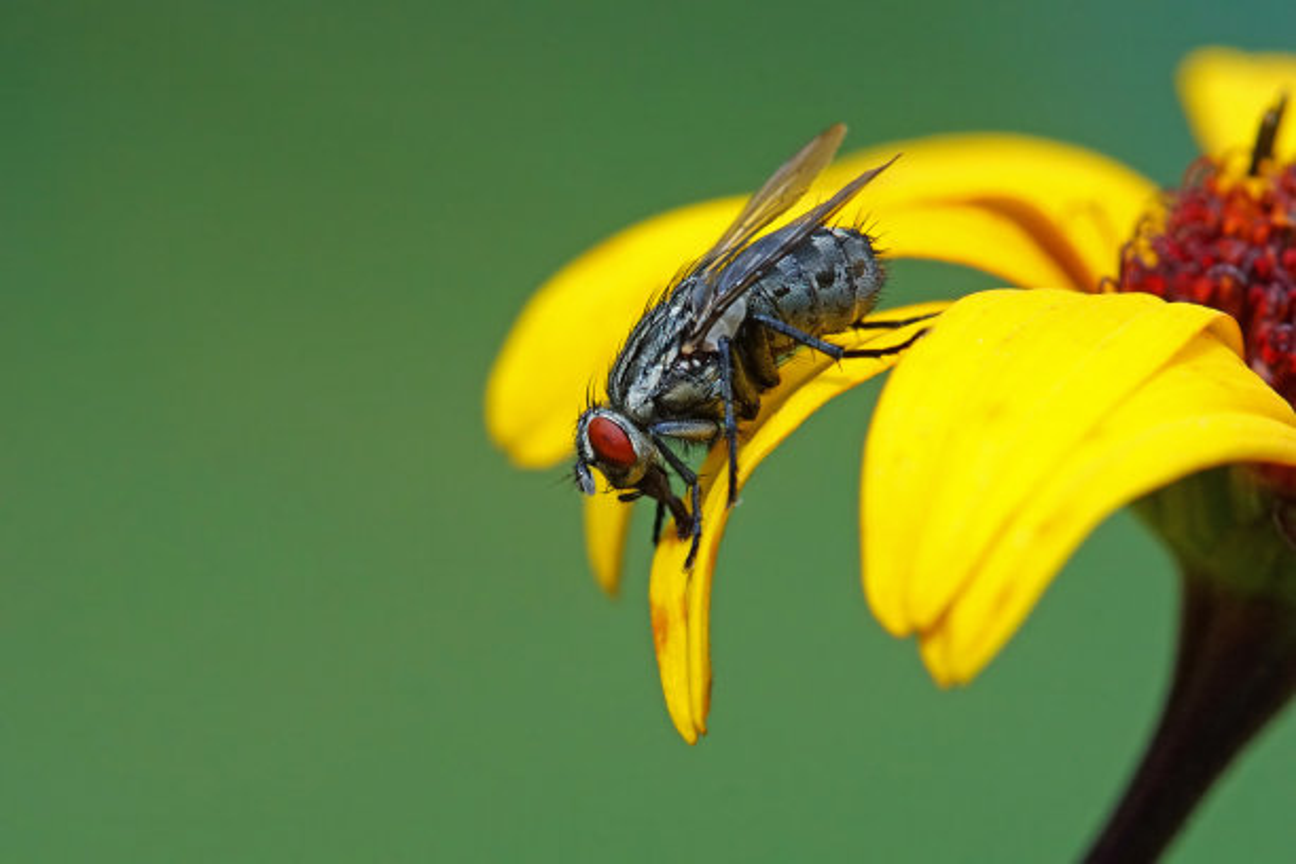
- Compute the real length of the fly. Use cm.
= 1.2
- Where along the depth axis is the curved petal at (911, 219), counting from the camera in cm?
= 8.4
- Need depth of the fly from the camera. Use cm.
= 7.5
